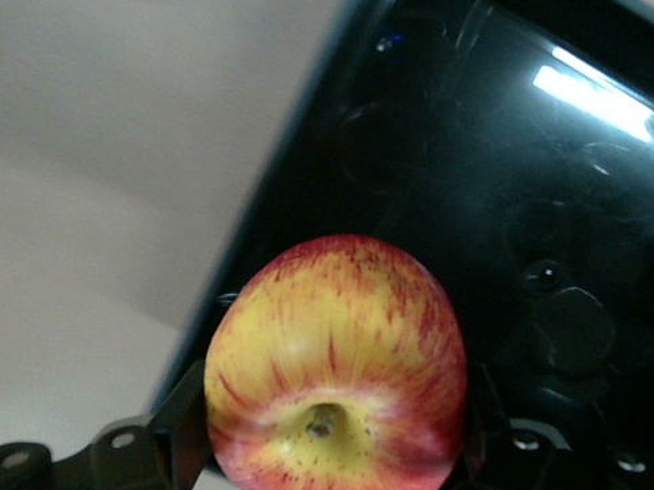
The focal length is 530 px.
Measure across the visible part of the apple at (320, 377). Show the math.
Physical size ≈ 6.5 cm
Opposite edges: (205, 377), (466, 377)
Apparent size = 466 - 205 = 261 px
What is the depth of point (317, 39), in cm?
26.2
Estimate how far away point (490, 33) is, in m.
0.255
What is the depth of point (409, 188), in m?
0.284
